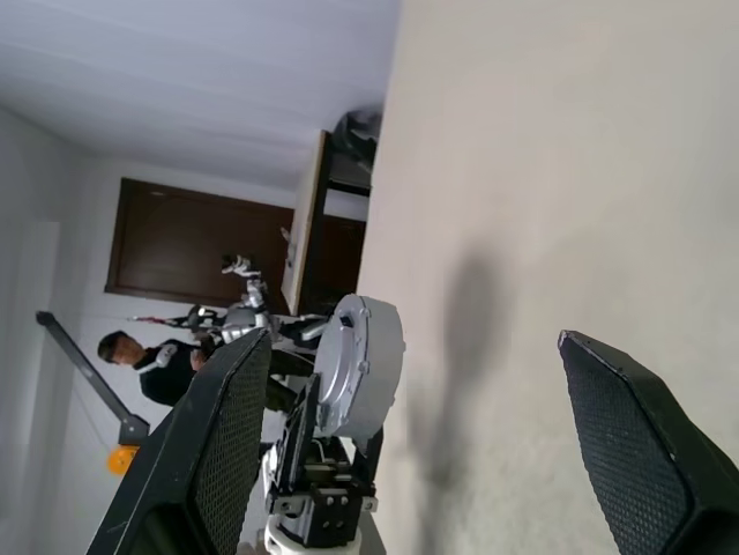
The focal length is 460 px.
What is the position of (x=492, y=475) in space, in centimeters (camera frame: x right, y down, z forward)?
(8.3, 13.1, 29.7)

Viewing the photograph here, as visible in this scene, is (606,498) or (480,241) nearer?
(606,498)

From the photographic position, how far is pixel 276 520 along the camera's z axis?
29.5 cm

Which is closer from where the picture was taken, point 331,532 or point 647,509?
point 647,509

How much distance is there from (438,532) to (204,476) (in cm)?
35.2

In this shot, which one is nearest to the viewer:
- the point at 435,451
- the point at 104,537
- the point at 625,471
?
the point at 104,537

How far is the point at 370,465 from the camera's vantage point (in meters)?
0.294

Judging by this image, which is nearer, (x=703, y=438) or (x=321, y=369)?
(x=703, y=438)

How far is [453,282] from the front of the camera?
39.7cm

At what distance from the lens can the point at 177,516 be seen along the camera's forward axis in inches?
2.41

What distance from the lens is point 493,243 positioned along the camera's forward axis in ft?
1.114

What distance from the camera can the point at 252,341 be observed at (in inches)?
3.79

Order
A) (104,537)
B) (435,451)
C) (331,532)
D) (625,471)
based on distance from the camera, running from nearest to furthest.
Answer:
1. (104,537)
2. (625,471)
3. (331,532)
4. (435,451)

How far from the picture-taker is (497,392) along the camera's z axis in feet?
1.002

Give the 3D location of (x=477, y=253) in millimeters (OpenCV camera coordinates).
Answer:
(88, -17, 362)

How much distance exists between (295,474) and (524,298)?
0.179 metres

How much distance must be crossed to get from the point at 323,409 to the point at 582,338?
0.697ft

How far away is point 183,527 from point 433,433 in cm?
35.8

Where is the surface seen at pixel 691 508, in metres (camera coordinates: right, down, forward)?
(0.044, 0.032, 0.062)

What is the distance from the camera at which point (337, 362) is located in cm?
27.4

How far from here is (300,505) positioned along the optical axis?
27.4 centimetres

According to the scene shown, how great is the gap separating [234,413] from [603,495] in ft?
0.230

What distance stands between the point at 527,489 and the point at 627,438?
211 millimetres
